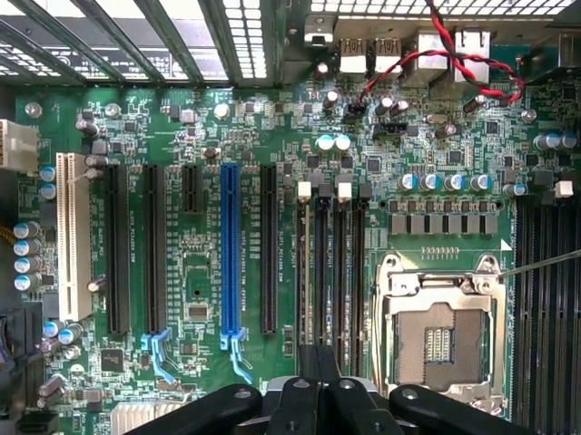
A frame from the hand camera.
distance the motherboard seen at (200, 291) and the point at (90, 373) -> A string stretched from the motherboard seen at (200, 291) to the point at (90, 373) would measure 0.077 m.
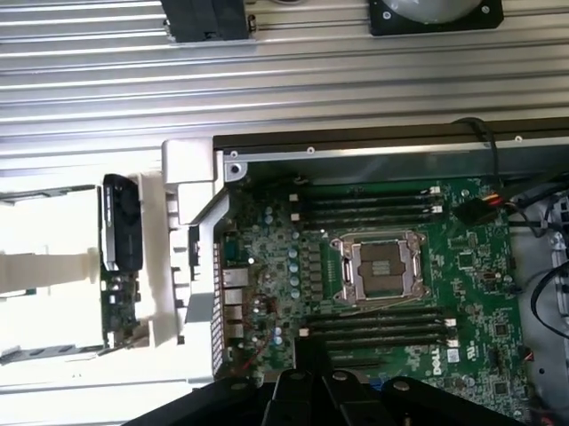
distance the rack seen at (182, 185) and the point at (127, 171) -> A string stretched from the rack seen at (182, 185) to the point at (127, 171) would measure 0.210 m.
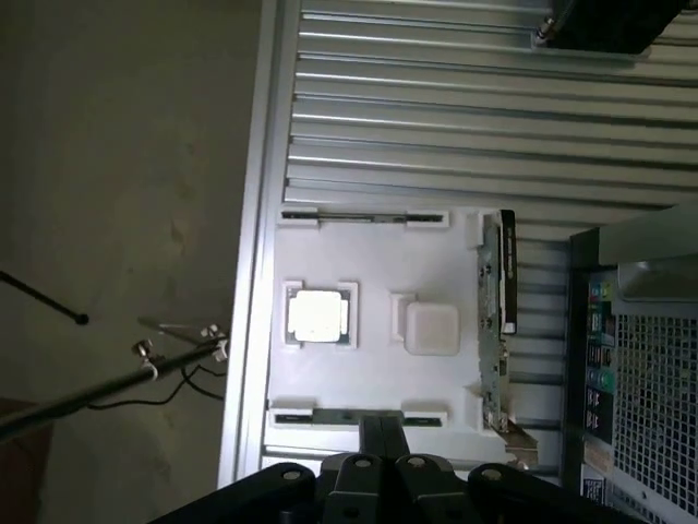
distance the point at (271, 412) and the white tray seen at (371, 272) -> A string stretched from the point at (271, 412) to the white tray seen at (371, 272) would measure 0.143 m.
